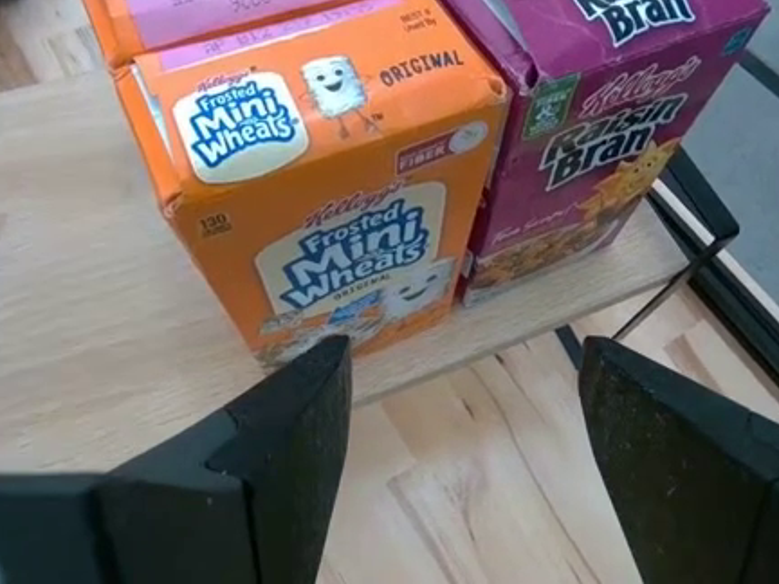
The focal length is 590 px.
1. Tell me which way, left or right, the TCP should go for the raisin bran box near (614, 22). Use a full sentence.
Horizontally, the raisin bran box near (614, 22) is offset from the gripper to the right.
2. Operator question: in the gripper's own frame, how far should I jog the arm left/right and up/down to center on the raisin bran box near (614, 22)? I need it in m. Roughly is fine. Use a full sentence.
The in-plane displacement from the gripper axis to the raisin bran box near (614, 22) amounts to 0.04 m to the right and 0.06 m up.
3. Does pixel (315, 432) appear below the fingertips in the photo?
Yes.
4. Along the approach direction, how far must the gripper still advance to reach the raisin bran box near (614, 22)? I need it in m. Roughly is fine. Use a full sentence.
The along-axis distance from the fingertips to the raisin bran box near (614, 22) works out to 0.05 m.
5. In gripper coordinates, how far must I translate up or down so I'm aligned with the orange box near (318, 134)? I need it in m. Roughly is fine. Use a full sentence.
The up/down offset of the orange box near (318, 134) from the tool axis, in the tool frame, is 0.04 m up.
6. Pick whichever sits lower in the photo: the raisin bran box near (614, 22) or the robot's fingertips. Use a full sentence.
The robot's fingertips are lower in the photo.
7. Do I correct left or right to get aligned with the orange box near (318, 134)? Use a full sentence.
To grasp the orange box near (318, 134), the jaws have to slide left.
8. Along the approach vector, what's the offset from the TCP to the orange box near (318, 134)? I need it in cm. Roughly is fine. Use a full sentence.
In the gripper's forward direction, the gap from the tips to the orange box near (318, 134) measures 2 cm.
